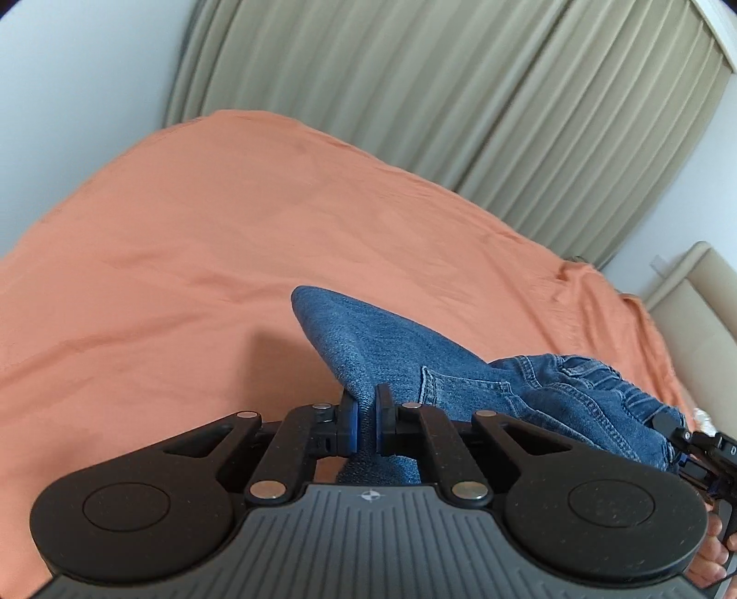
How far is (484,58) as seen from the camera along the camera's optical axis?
1131 mm

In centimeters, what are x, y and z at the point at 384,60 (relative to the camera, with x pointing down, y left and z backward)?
(-104.3, -5.5, -118.2)

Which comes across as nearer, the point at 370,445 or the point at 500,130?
the point at 370,445

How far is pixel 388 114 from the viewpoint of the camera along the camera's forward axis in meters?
1.336

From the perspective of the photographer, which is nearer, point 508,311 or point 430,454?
point 430,454

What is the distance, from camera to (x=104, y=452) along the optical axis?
15.7 centimetres

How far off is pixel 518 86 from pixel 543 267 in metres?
0.941

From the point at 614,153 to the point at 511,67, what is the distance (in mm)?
648

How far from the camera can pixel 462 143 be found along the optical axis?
4.530 ft

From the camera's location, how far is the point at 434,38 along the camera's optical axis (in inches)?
43.34

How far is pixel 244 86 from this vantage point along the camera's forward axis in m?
1.237

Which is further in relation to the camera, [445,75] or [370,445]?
[445,75]

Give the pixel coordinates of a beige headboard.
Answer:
[691, 295]

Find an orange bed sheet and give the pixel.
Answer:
(184, 239)

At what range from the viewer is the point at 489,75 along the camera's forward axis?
1.180 meters

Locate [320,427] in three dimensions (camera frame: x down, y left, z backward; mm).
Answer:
(36, 15, -101)

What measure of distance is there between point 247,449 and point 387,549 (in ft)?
0.165

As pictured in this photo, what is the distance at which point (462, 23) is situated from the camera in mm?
1043

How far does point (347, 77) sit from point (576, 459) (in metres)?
1.565
